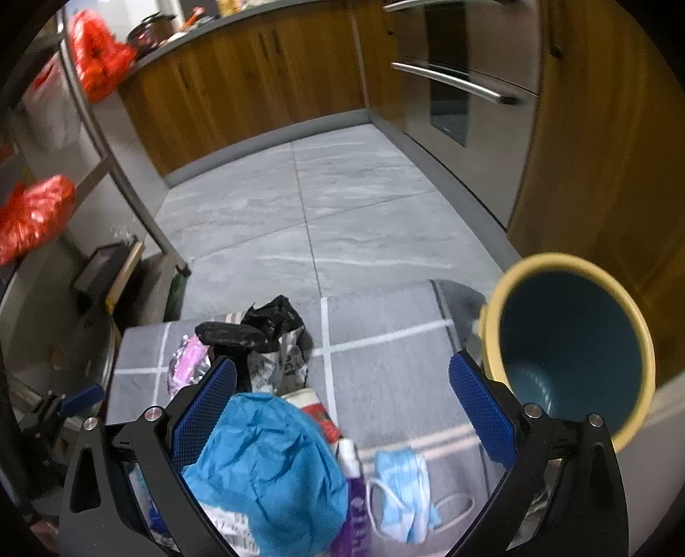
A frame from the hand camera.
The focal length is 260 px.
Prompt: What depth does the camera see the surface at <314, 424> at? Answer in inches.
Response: 7.0

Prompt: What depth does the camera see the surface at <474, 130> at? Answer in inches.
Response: 18.5

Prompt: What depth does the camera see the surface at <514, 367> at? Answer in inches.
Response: 14.2

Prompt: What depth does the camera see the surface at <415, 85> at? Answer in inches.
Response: 24.4

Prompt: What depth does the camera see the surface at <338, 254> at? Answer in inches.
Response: 27.0

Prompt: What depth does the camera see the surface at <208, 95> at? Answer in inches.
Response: 35.7

